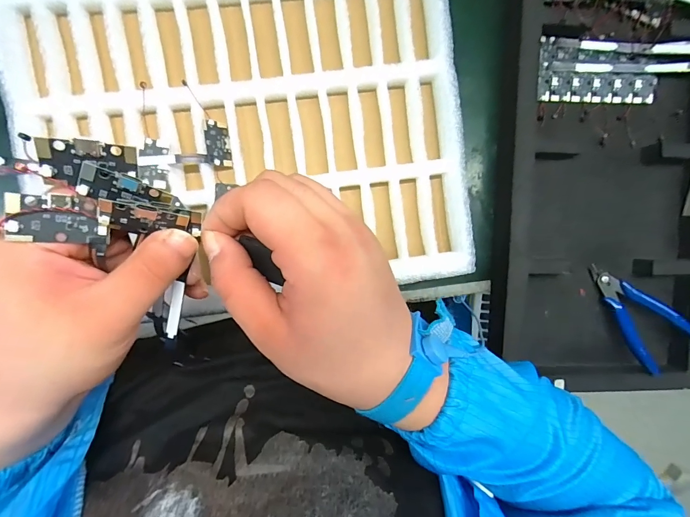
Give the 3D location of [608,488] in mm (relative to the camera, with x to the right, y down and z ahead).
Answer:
(174, 152, 230)

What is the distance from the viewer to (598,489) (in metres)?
0.228

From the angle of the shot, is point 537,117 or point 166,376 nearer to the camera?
point 166,376

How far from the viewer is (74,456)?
203mm

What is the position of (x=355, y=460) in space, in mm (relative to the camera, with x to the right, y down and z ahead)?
(6, 123, 212)

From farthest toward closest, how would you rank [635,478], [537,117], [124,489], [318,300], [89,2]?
1. [537,117]
2. [89,2]
3. [635,478]
4. [124,489]
5. [318,300]

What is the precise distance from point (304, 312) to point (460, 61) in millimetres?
361

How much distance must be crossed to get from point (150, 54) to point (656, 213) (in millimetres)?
494

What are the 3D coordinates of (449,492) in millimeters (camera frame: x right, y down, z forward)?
(64, 143, 214)

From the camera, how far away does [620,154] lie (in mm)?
354

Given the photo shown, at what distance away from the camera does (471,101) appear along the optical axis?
38.2cm

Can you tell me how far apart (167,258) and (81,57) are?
214mm

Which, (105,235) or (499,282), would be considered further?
(499,282)

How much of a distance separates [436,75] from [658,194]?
27.4cm

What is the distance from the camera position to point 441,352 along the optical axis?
0.190 metres

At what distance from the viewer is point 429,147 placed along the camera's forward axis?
0.307 meters

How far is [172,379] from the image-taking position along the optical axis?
274 millimetres

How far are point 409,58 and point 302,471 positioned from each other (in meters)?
0.309

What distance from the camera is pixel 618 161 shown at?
0.355 meters

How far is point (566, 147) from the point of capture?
343 mm

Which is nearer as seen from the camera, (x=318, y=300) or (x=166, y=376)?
(x=318, y=300)

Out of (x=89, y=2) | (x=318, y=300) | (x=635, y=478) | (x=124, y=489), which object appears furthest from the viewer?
(x=89, y=2)

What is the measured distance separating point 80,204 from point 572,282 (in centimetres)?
41.0
